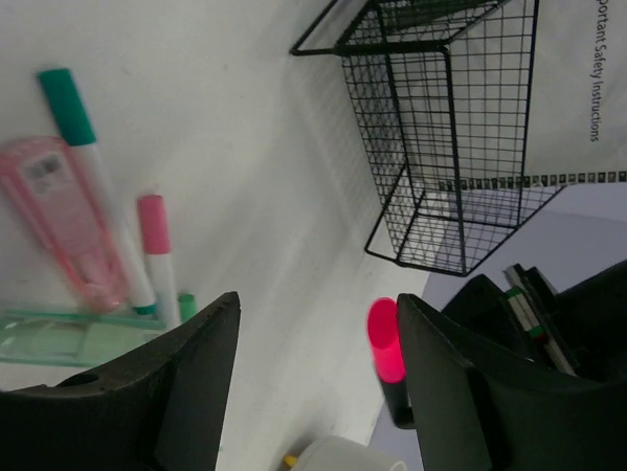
Do you think the spot at x=263, y=436 or the spot at x=228, y=89 is closer to the camera? Format: JSON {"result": "spot at x=228, y=89"}
Estimate depth: the spot at x=270, y=451. In centimeters, please. Format: JSON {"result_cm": 36.8}
Of the spot at x=20, y=69 and the spot at x=205, y=119, which is a longer way from the camera? Format: JSON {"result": "spot at x=205, y=119"}
Estimate the camera's range to the spot at x=332, y=66. In centimeters, please. Format: JSON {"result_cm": 35.4}
